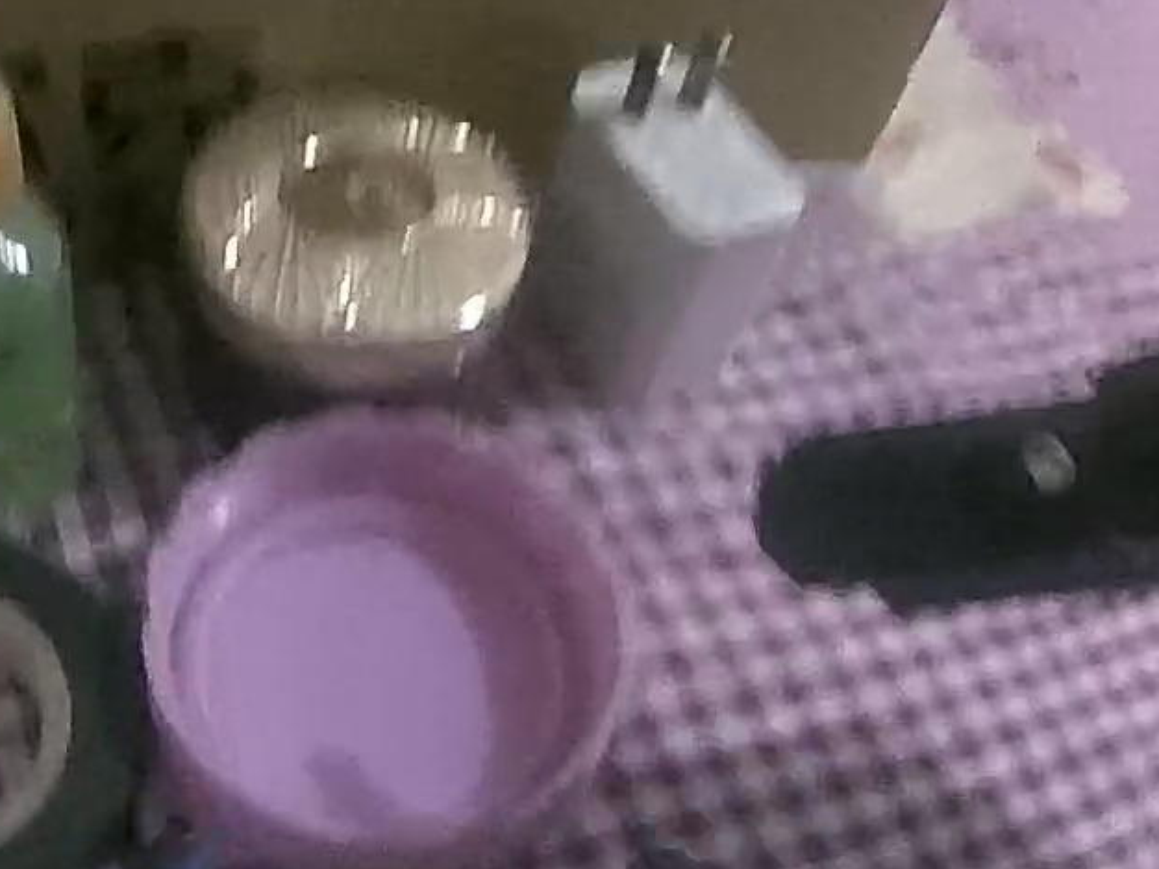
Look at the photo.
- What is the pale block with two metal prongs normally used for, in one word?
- Charging
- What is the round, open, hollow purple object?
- It is a round purple container or lid with its hollow side facing up.
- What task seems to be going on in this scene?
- No clear task can be made out, as the photo just shows assorted household items resting on a checked cloth.
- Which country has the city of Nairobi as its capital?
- Kenya
